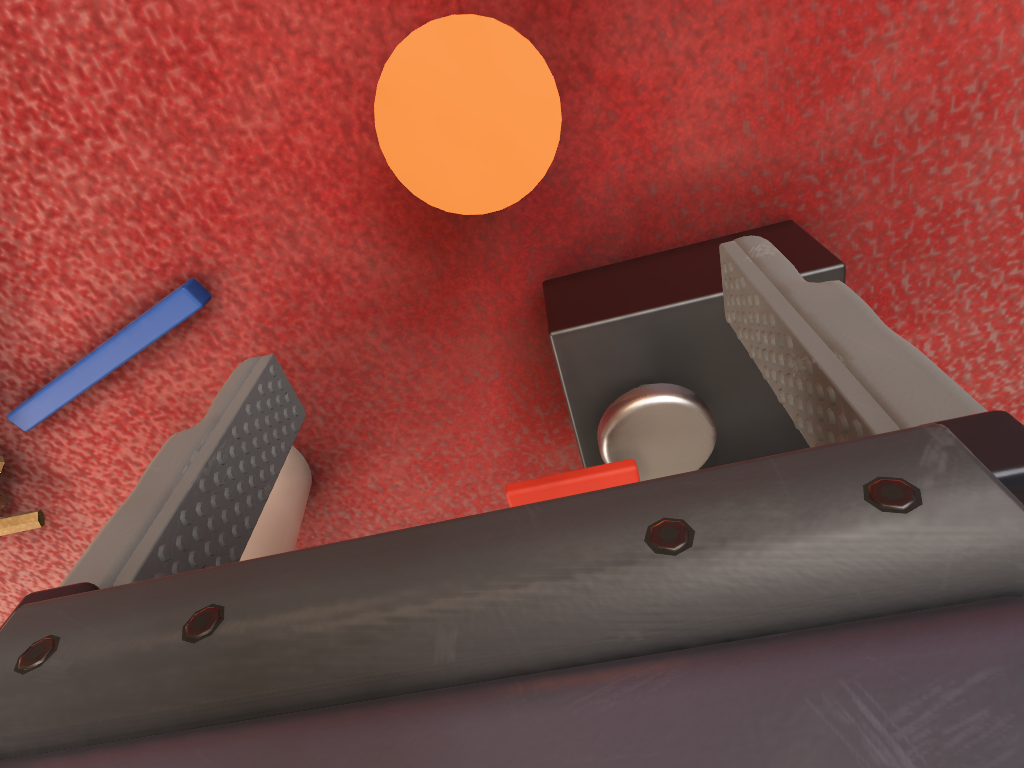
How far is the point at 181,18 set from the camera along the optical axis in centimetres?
26.4

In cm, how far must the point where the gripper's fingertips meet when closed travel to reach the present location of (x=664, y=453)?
14.7

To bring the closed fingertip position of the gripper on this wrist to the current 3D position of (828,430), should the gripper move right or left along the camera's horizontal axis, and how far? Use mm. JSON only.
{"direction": "right", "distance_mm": 54}

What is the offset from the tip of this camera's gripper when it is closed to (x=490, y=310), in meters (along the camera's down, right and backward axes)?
(-0.028, -0.008, -0.184)

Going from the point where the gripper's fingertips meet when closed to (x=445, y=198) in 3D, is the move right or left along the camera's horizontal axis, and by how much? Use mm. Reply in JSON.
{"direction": "left", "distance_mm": 22}

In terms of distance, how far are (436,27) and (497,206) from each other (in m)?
0.064

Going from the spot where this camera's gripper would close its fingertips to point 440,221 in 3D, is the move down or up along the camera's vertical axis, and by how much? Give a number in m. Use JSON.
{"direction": "up", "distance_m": 0.069}

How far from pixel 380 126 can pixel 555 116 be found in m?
0.064

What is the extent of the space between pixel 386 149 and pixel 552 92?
0.210 feet

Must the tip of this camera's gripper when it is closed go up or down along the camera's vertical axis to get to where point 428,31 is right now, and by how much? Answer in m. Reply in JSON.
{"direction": "up", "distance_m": 0.107}

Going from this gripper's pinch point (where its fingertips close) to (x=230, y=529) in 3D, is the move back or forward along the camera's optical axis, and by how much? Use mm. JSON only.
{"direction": "back", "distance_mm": 31}

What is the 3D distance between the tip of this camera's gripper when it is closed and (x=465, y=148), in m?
0.108

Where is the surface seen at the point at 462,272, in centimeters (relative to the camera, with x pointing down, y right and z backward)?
(-5.9, -2.6, -32.7)

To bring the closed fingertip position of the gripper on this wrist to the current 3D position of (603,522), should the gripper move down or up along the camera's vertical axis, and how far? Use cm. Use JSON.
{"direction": "down", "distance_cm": 2.7}

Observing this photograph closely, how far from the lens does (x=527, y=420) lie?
0.380m

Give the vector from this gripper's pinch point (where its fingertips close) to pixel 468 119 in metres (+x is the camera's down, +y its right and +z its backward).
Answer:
(-0.084, -0.012, -0.070)

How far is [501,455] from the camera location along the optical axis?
0.395m

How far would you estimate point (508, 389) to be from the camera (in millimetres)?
368

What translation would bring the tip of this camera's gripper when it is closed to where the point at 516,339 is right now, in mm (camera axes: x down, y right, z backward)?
(-13, 6, -194)

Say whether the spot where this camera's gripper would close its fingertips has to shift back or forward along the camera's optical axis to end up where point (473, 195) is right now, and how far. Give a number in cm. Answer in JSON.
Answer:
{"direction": "forward", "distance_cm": 8.5}
